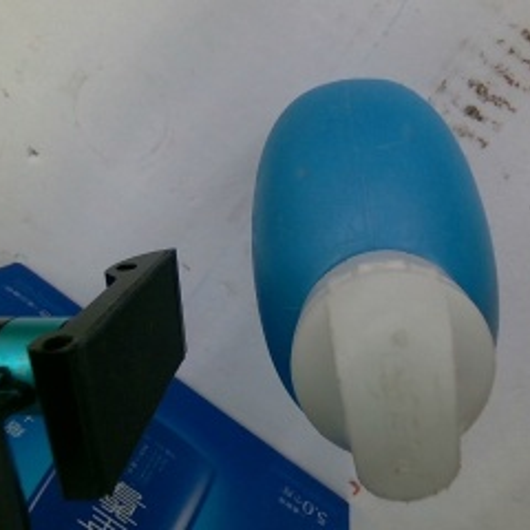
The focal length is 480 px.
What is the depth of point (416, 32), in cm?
23.9
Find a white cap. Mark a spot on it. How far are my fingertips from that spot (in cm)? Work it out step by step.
Where the fingertips would meet: at (367, 296), depth ≈ 11.4 cm
White cap: at (394, 347), depth ≈ 6.7 cm
Ahead = object depth - fingertip depth = 6.7 - 11.4 = -4.7 cm
Right of the fingertips ≈ 0.0 cm
Down from the fingertips ≈ 0.4 cm
Straight-line distance = √(ahead² + right² + down²) = √((-4.7)² + 0.0² + 0.4²) = 4.7 cm
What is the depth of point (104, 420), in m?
0.074
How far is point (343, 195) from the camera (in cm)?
9.1
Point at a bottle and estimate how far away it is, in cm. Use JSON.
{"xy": [374, 261], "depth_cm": 7.8}
